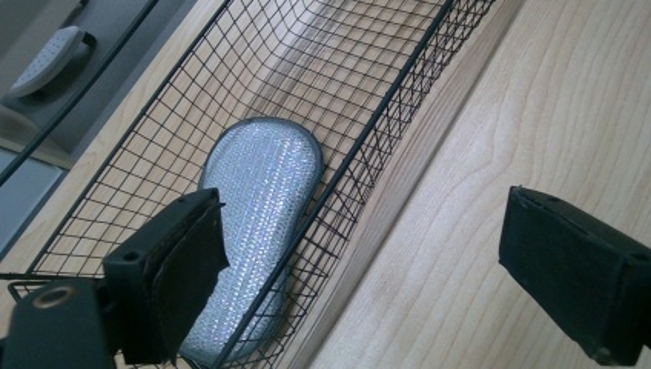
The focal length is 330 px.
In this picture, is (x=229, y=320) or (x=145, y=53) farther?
(x=145, y=53)

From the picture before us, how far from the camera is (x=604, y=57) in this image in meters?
0.210

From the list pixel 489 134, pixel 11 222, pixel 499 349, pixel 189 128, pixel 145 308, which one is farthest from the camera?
pixel 11 222

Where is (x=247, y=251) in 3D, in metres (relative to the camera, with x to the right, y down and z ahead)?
(-0.052, 0.045, 0.224)

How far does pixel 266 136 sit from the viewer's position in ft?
0.823

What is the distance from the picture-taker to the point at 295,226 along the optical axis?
0.229 metres

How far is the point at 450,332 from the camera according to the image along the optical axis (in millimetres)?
189

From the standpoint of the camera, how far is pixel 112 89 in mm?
1360

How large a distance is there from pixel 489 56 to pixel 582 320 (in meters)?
0.213

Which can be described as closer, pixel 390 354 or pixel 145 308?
pixel 145 308

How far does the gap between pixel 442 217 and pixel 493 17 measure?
155 mm

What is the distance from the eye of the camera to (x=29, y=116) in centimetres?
147.9

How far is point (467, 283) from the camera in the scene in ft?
0.639

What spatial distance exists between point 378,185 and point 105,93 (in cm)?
153.4

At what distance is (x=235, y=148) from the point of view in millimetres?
255

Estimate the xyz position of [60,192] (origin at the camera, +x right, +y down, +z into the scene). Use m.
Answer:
(-0.278, 0.008, 0.346)

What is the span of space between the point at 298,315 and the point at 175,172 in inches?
6.79

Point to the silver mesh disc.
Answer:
[261,208]
